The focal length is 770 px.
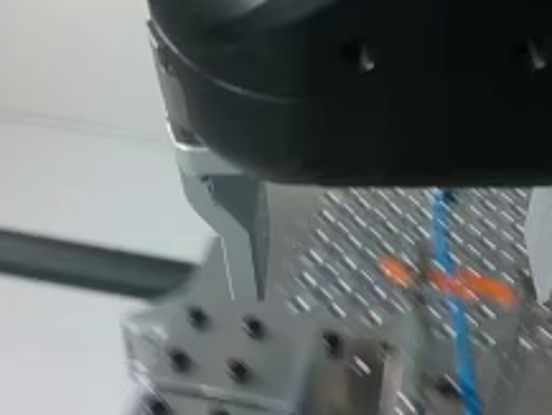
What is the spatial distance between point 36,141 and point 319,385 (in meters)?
1.518

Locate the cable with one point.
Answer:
(456, 342)

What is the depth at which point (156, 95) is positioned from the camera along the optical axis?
1701 mm

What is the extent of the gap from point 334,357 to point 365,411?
0.114ft

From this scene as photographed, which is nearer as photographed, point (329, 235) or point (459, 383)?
point (459, 383)

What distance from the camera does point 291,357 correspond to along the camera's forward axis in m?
0.387

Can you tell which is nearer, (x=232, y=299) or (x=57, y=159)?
(x=232, y=299)

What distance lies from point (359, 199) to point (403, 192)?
0.031 meters

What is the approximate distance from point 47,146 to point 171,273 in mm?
1359

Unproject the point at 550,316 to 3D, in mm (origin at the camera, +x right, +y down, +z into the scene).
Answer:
(151, 60, 413)

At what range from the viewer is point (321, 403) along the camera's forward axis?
1.180ft

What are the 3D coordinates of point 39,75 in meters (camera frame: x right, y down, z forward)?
(-0.509, -0.285, 1.743)

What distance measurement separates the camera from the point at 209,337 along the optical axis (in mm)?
398

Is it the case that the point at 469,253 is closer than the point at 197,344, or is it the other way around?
the point at 197,344

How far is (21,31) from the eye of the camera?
5.536ft

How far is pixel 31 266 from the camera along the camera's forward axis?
493 mm

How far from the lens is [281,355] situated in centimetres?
38.9

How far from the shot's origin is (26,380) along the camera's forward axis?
1274 mm
